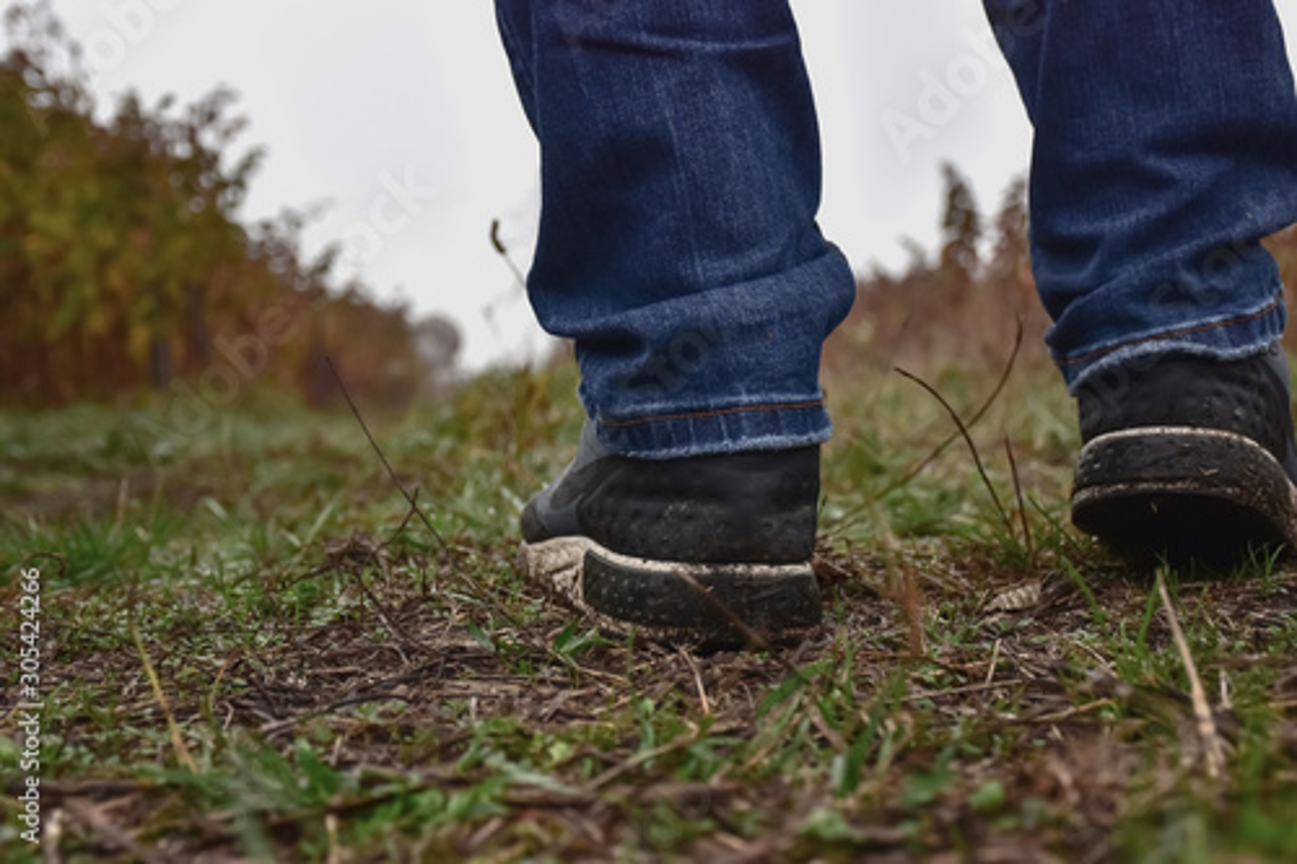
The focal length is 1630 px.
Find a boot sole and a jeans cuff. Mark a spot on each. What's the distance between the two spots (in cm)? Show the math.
Boot sole: at (678, 595), depth ≈ 99.4 cm
Jeans cuff: at (719, 432), depth ≈ 98.6 cm
Offset across the image ≈ 10.2 cm
Depth offset = 99.4 − 98.6 = 0.8 cm
Distance = √(offset across the image² + depth offset²) = √(10.2² + 0.8²) = 10.2 cm
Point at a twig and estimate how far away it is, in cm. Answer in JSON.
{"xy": [1194, 691], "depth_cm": 78.8}
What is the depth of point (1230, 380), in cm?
102.4
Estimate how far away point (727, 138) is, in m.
0.98
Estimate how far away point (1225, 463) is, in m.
1.00
